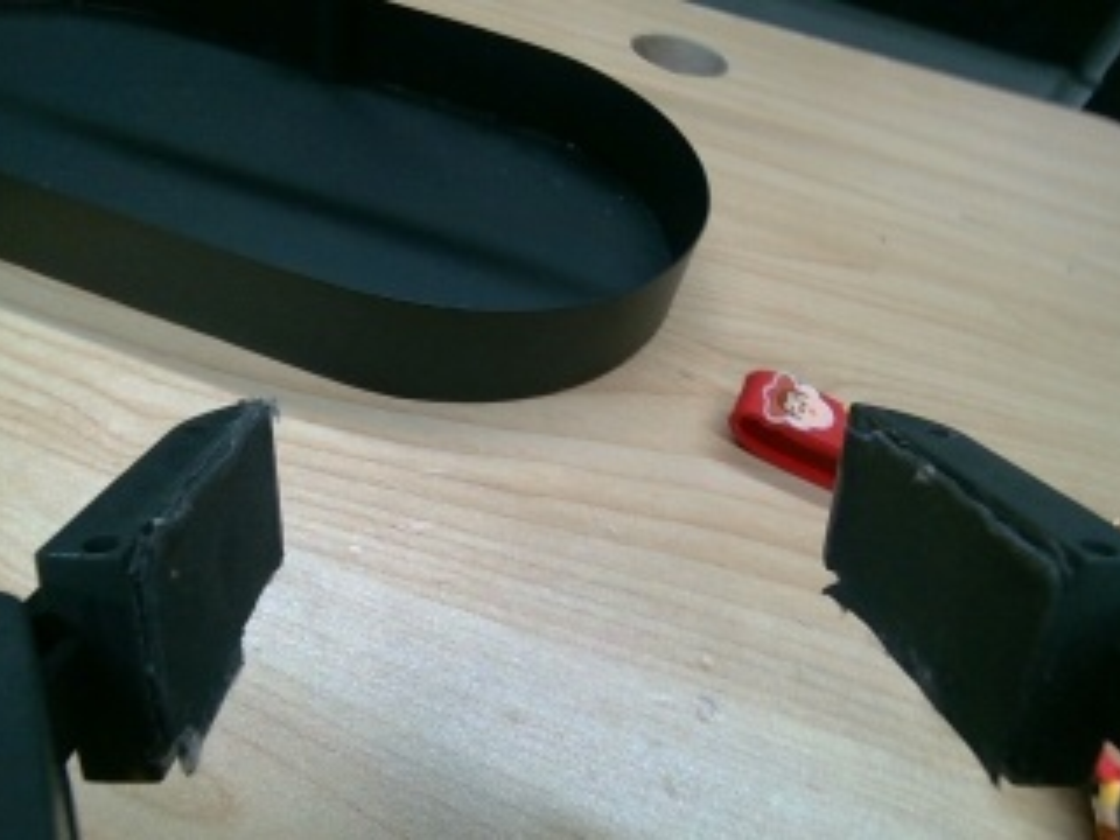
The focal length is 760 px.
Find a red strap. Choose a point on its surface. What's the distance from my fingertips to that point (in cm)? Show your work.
Where the fingertips would meet: at (552, 464), depth ≈ 11.2 cm
Red strap: at (789, 418), depth ≈ 18.4 cm
Forward = object depth - fingertip depth = 18.4 - 11.2 = 7.2 cm
Right of the fingertips ≈ 6.3 cm
Down from the fingertips ≈ -0.7 cm
Total distance = √(forward² + right² + down²) = √(7.2² + 6.3² + (-0.7)²) = 9.6 cm
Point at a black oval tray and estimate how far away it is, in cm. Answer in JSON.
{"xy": [341, 180], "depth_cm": 24.3}
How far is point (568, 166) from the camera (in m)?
0.273
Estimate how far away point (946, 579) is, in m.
0.074
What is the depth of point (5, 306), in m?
0.186
